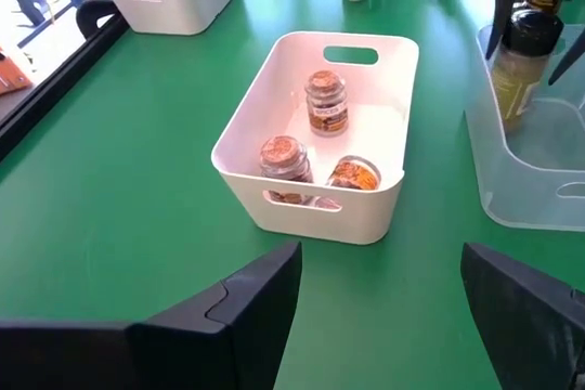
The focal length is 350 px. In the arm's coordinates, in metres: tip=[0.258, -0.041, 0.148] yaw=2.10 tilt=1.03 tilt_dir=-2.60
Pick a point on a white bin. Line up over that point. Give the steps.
White bin: at (248, 179)
Spot straight below the gripper: (364, 378)
Offset right in the picture ≈ -0.076 m
Offset up in the picture ≈ 0.105 m
Picture right, in the arm's axes = (cos(yaw), sin(yaw)) = (cos(2.10), sin(2.10)) = (-0.505, 0.863)
Picture up, in the arm's axes = (-sin(yaw), cos(yaw)) = (-0.863, -0.505)
Move = offset right × picture right + offset up × picture up = -0.076 × (-0.505, 0.863) + 0.105 × (-0.863, -0.505) = (-0.052, -0.119) m
Goal = tip + move = (0.258, -0.041) + (-0.052, -0.119) = (0.206, -0.160) m
Distance to move = √((-0.052)² + (-0.119)²) = 0.130 m
Already lined up (within 0.02 m)? 0.130 ≥ 0.02, so no
